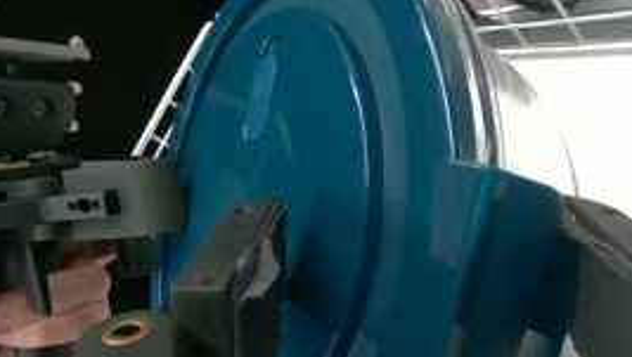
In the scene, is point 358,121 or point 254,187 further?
point 254,187

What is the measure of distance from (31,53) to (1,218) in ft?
0.298

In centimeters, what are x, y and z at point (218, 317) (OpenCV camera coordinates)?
(-1.2, 1.8, 6.6)

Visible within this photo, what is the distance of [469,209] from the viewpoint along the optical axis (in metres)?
0.065

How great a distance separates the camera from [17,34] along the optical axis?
1.047m

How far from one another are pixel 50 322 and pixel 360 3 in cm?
19.1

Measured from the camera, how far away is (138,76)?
3.930 ft

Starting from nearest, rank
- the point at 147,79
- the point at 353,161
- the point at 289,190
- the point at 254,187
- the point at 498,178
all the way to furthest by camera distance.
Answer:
the point at 498,178
the point at 353,161
the point at 289,190
the point at 254,187
the point at 147,79

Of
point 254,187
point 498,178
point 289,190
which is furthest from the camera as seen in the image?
point 254,187

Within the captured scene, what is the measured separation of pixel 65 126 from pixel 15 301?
79mm

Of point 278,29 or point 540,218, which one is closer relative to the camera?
point 540,218

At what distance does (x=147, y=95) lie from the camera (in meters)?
1.216

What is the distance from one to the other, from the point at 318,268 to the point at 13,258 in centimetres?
16.2

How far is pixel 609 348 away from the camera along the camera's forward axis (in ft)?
0.225

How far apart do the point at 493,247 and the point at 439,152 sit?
0.052 feet

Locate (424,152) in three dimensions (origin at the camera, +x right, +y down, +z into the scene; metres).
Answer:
(0.016, -0.004, 0.076)

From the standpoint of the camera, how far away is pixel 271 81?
0.465 ft

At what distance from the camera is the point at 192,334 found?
6.8 centimetres

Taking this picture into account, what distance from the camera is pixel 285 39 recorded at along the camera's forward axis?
0.136 m

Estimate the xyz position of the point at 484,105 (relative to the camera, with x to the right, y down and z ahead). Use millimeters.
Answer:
(25, -11, 76)

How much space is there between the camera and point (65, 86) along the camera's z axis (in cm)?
24.1

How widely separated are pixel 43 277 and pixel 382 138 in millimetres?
152
